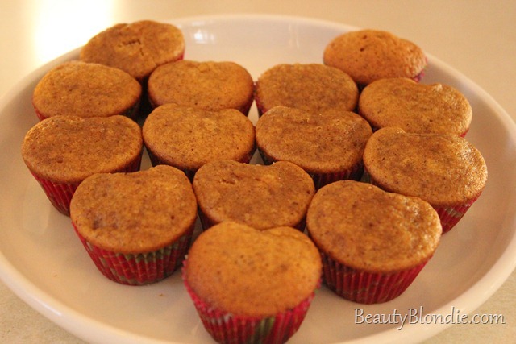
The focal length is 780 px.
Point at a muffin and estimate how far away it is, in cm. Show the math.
Pixel: (371, 240)
Edges: (308, 213), (426, 263)
Apparent size = √((426 − 308)² + (263 − 213)²) = 128 px
Actual size ≈ 6.7 cm
Distance from the camera = focal length × actual size ÷ apparent size = 780 × 6.7 ÷ 128 = 40.8 cm
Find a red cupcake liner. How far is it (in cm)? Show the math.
Pixel: (139, 262)
Edges: (95, 263), (182, 259)
Apparent size = √((182 − 95)² + (263 − 259)²) = 87 px
Actual size ≈ 4.6 cm
Distance from the camera = focal length × actual size ÷ apparent size = 780 × 4.6 ÷ 87 = 41.2 cm
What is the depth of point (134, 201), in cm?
41.6
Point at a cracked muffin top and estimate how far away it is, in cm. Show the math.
Pixel: (135, 47)
Edges: (81, 51), (184, 43)
Apparent size = √((184 − 81)² + (51 − 43)²) = 103 px
Actual size ≈ 7.2 cm
Distance from the camera = focal length × actual size ÷ apparent size = 780 × 7.2 ÷ 103 = 54.5 cm
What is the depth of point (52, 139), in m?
0.45
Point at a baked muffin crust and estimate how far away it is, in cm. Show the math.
Pixel: (253, 268)
Edges: (187, 267), (319, 271)
Apparent size = √((319 − 187)² + (271 − 267)²) = 132 px
Actual size ≈ 6.4 cm
Distance from the camera = focal length × actual size ÷ apparent size = 780 × 6.4 ÷ 132 = 37.8 cm
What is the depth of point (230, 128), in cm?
47.5
